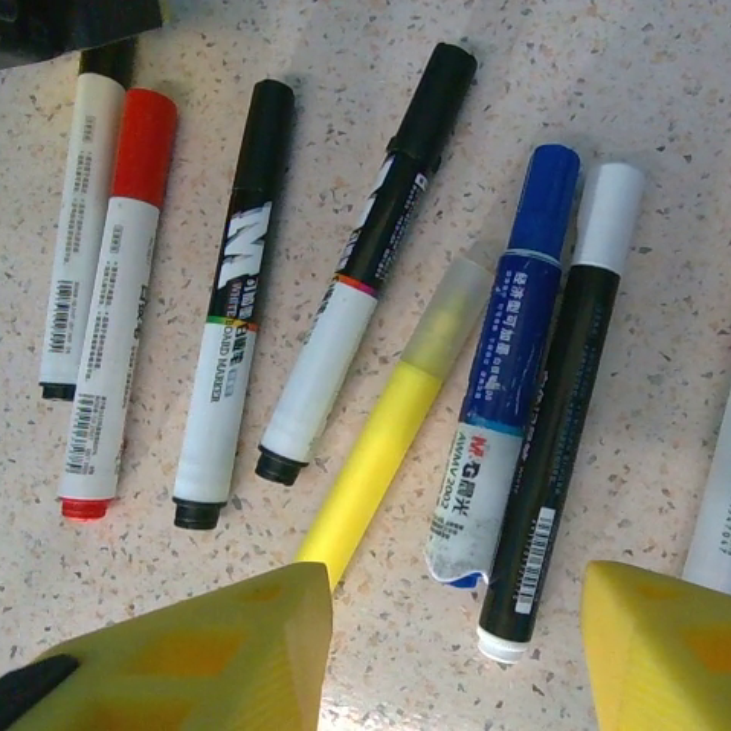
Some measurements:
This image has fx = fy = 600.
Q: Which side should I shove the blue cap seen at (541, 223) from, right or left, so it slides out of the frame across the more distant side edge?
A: Right
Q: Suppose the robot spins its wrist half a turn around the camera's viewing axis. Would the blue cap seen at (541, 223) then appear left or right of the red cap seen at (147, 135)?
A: Left
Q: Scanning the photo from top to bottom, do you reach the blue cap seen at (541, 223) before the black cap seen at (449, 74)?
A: No
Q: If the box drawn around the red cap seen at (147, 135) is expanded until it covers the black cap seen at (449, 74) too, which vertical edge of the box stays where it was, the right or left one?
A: Left
